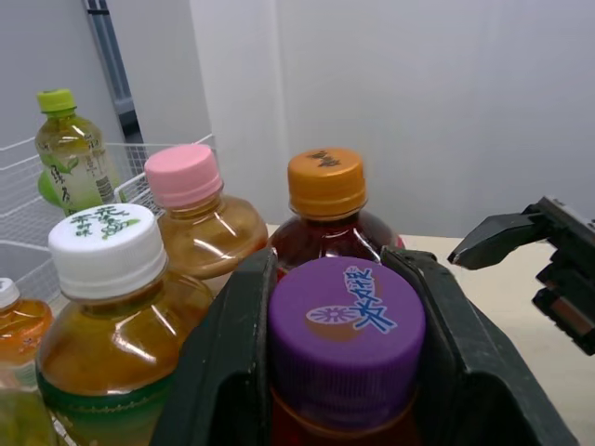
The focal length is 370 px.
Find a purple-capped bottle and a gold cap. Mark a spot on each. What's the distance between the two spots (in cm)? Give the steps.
Purple-capped bottle: pixel (348, 320), depth: about 6.7 cm
Gold cap: pixel (321, 181), depth: about 11.6 cm
Gap in the image plane: about 3.1 cm
Depth gap = 11.6 - 6.7 = 4.9 cm
Total distance = sqrt(gap in the image plane^2 + depth gap^2) = sqrt(3.1^2 + 4.9^2) = 5.8 cm
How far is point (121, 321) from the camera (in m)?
0.112
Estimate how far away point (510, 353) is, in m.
0.061
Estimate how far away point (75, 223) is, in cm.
11.1
